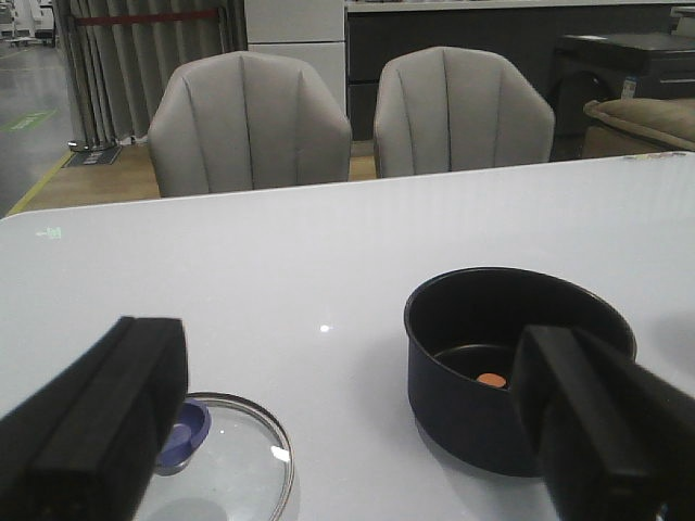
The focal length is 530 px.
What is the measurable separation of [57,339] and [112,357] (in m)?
0.532

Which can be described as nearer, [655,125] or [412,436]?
[412,436]

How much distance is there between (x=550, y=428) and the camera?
3.74 inches

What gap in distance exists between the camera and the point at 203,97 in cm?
125.8

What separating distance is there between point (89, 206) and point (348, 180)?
62.2cm

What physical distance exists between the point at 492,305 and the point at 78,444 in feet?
1.466

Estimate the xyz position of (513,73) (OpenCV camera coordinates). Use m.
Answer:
(0.429, -0.431, 1.403)

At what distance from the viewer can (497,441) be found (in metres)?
0.376

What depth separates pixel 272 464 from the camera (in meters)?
0.407

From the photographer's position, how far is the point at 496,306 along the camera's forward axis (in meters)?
0.489

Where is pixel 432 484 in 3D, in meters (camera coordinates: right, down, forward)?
(0.061, 0.177, 0.389)

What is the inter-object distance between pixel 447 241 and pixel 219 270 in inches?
12.20

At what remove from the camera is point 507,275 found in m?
0.475

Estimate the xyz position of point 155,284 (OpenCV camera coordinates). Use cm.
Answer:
(-23.2, 5.6, 64.8)

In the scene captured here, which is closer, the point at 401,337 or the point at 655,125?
the point at 401,337

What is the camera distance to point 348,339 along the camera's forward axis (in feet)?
1.780

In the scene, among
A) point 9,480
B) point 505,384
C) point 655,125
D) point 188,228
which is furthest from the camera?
point 655,125

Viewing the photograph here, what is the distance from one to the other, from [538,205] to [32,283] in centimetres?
72.1

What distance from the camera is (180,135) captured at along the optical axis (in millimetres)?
1201

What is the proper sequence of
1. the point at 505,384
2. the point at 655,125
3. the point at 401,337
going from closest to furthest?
the point at 505,384, the point at 401,337, the point at 655,125

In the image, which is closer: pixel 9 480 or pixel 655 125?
pixel 9 480

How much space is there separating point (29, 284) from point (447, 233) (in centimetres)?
54.2

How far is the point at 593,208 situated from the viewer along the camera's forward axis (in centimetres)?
84.2
